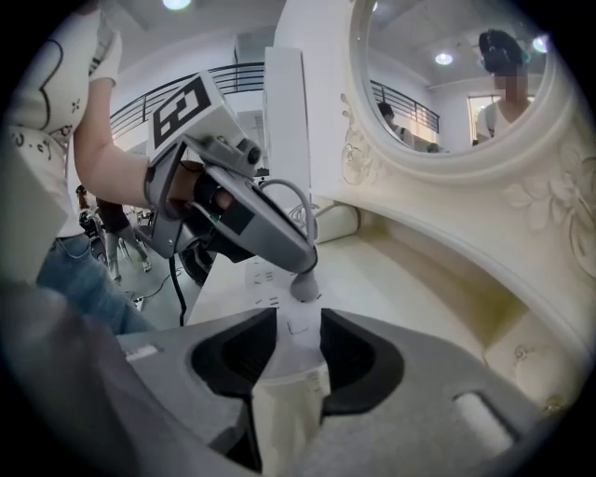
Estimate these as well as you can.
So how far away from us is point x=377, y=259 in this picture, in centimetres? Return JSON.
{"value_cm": 23.1}
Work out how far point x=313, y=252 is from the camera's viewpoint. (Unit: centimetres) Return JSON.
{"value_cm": 12.2}
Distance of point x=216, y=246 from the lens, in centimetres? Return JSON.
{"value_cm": 14.0}
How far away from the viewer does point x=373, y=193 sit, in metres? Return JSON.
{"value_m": 0.354}
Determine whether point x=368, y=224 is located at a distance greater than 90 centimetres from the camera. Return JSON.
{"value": false}
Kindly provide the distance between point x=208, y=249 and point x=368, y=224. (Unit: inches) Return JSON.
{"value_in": 14.8}
